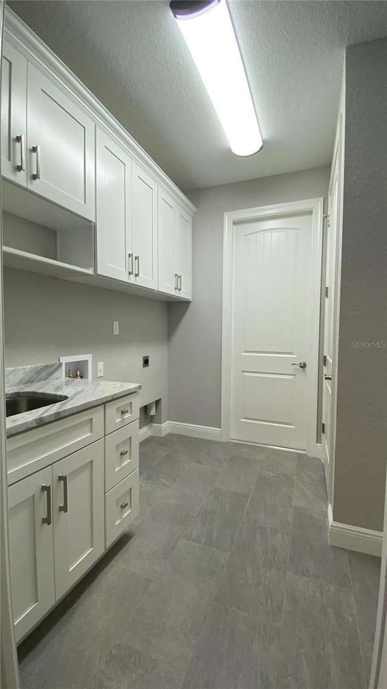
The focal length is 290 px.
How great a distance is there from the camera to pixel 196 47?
4.67 ft

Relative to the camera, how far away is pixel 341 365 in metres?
1.54

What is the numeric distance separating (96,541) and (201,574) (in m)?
0.52

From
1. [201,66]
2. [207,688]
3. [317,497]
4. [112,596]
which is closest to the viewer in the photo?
[207,688]

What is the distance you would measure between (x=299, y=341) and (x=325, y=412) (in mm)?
678

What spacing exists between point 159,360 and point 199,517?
161 centimetres

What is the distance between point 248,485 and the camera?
214 cm

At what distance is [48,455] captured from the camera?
106cm

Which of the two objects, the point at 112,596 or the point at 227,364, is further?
the point at 227,364

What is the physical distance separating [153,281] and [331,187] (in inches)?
66.2

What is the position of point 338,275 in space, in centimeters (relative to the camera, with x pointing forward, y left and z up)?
(159, -81, 39)

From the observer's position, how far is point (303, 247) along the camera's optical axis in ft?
8.79

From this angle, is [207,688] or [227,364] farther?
[227,364]

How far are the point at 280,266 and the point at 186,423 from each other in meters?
1.90

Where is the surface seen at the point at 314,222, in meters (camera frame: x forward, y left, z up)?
(2.59, -1.10, 1.10)

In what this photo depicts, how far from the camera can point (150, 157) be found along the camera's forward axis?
7.48ft

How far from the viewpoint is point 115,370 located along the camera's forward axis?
7.81 feet

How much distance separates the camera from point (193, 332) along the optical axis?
3076 millimetres

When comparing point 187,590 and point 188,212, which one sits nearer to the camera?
point 187,590

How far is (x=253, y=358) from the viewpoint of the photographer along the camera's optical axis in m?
2.89

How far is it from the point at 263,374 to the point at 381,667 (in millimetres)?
2286

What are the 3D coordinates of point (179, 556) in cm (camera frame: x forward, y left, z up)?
(147, 7, -109)

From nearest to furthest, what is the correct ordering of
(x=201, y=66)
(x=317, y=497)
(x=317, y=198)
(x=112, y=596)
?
(x=112, y=596) → (x=201, y=66) → (x=317, y=497) → (x=317, y=198)
